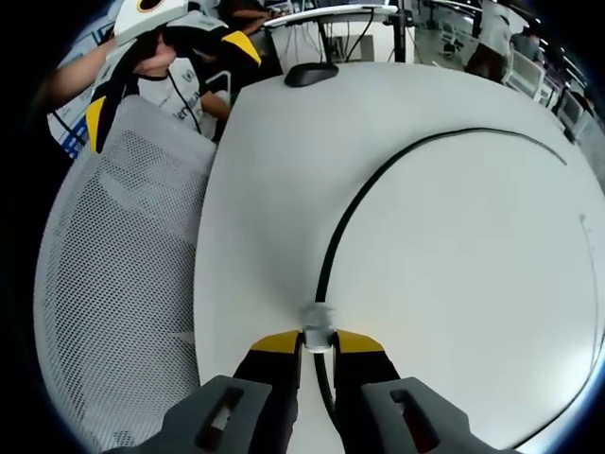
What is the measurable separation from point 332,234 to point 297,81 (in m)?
0.283

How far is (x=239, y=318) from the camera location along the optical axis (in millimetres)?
137

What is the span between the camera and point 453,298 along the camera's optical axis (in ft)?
0.369

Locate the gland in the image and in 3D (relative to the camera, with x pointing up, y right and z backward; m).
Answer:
[319,323], at (-0.051, 0.005, -0.109)

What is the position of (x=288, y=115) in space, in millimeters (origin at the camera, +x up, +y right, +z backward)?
(160, -29, -234)

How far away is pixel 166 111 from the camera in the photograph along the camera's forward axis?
0.381 metres

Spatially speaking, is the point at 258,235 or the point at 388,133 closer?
the point at 258,235

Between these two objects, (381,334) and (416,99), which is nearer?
(381,334)

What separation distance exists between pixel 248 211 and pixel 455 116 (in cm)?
29.9

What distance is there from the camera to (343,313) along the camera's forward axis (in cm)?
12.6

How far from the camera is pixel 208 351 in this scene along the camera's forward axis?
0.420 feet

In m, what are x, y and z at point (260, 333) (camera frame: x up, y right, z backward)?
(-0.071, -0.036, -0.130)

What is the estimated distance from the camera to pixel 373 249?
0.140 m

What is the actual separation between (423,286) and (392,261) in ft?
0.096

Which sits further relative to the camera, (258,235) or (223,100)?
(223,100)

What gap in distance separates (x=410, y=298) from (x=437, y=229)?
0.060 m

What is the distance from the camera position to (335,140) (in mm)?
196

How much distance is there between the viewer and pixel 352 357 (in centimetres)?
7.3
